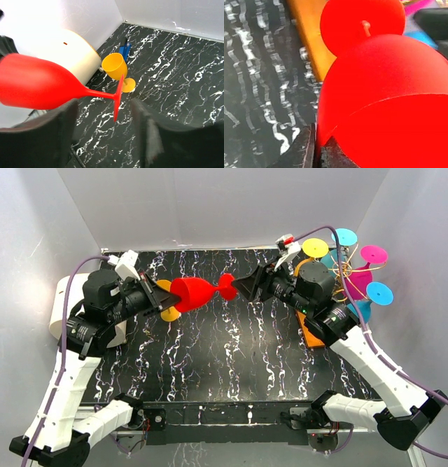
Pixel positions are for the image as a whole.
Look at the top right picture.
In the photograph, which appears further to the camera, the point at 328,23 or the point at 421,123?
the point at 328,23

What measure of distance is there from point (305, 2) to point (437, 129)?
571mm

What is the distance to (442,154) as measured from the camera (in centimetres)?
15.7

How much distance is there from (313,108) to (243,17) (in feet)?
0.81

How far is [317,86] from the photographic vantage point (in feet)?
2.27

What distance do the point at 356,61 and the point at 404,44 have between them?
2.5 centimetres

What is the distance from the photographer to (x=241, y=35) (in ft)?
1.81

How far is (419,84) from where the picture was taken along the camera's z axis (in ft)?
0.38

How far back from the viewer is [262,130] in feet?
1.80

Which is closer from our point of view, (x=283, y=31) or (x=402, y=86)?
(x=402, y=86)

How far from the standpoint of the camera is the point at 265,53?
0.59 metres

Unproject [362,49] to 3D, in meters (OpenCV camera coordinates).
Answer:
(0.013, -0.017, 0.149)

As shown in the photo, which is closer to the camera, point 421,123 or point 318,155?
point 318,155

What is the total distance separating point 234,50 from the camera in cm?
53.5

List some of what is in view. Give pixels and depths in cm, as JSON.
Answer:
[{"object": "red bowl", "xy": [410, 108], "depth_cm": 17.5}]

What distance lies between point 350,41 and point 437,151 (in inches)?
5.02

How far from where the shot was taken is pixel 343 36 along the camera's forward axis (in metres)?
0.26

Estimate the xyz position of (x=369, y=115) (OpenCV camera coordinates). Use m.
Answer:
(0.020, 0.019, 0.180)
